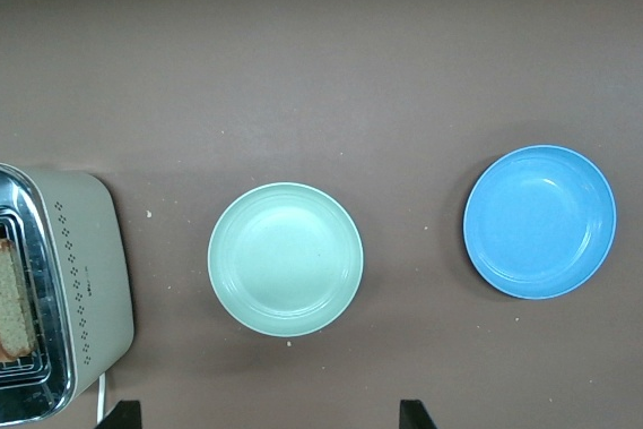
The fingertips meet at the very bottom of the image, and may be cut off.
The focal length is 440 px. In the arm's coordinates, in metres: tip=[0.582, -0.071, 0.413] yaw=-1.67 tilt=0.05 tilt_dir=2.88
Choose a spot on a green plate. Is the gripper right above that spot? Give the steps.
Green plate: pixel (285, 249)
Where the gripper would land: (294, 249)
Offset right in the image: about -0.011 m
Offset up in the image: about 0.000 m
Image right, in the arm's axes = (cos(yaw), sin(yaw)) = (cos(-1.67), sin(-1.67)) = (-0.099, -0.995)
Image up, in the arm's axes = (-sin(yaw), cos(yaw)) = (0.995, -0.099)
Move = offset right * image right + offset up * image up = -0.011 * (-0.099, -0.995) + 0.000 * (0.995, -0.099) = (0.001, 0.011) m
New position = tip + move = (0.582, -0.071) + (0.001, 0.011) = (0.583, -0.060) m
Distance to move = sqrt(0.001^2 + 0.011^2) = 0.011 m
Lined up (within 0.02 m)? 0.011 < 0.02, so yes
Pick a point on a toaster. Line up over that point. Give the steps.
Toaster: pixel (59, 219)
Where the gripper would land: (294, 249)
Offset right in the image: about -0.226 m
Offset up in the image: about 0.056 m
Image right, in the arm's axes = (cos(yaw), sin(yaw)) = (cos(-1.67), sin(-1.67)) = (-0.099, -0.995)
Image up, in the arm's axes = (-sin(yaw), cos(yaw)) = (0.995, -0.099)
Move = offset right * image right + offset up * image up = -0.226 * (-0.099, -0.995) + 0.056 * (0.995, -0.099) = (0.078, 0.219) m
New position = tip + move = (0.582, -0.071) + (0.078, 0.219) = (0.660, 0.148) m
Distance to move = sqrt(0.078^2 + 0.219^2) = 0.232 m
Lined up before moving (within 0.02 m)? 0.232 >= 0.02, so no
